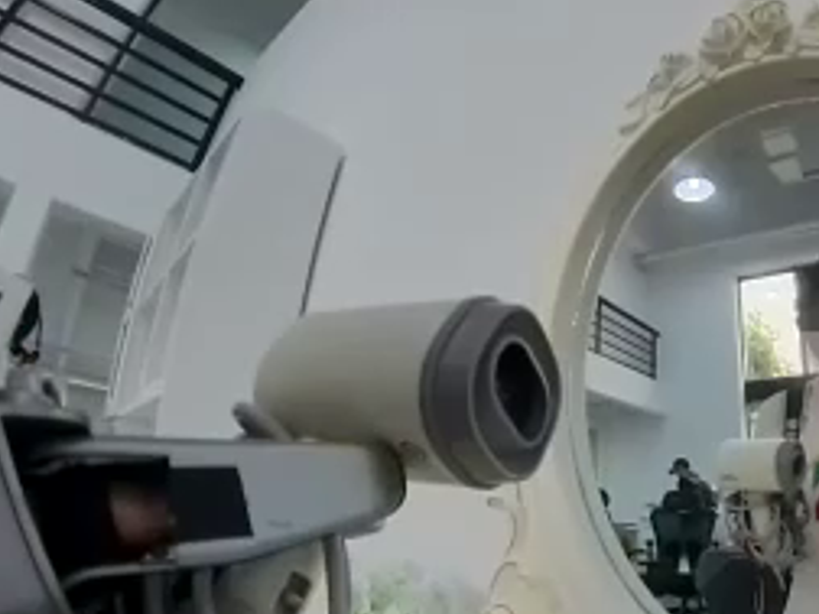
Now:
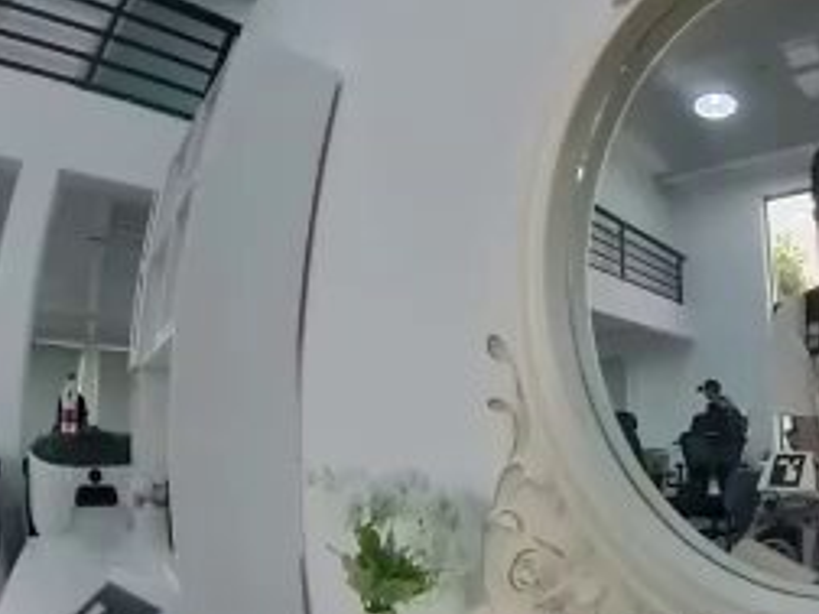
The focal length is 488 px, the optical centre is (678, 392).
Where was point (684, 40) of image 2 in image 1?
[681, 161]
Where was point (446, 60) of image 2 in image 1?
[450, 154]
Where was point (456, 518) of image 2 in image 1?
[450, 610]
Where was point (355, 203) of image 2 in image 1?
[353, 282]
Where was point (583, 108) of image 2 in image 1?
[587, 226]
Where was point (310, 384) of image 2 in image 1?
hidden
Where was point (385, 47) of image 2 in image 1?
[387, 131]
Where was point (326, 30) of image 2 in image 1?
[327, 104]
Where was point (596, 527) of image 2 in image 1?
out of view
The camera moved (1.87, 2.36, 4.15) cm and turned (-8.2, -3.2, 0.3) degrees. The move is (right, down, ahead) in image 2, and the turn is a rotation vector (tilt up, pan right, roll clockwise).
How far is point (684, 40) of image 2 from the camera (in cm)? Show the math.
Same point in image 1: (681, 161)
Lens distortion: too large to triangulate
Depth by eye ≈ 42.6 cm
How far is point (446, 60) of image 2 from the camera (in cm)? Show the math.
Same point in image 1: (450, 154)
Lens distortion: too large to triangulate
Depth by eye ≈ 61.7 cm
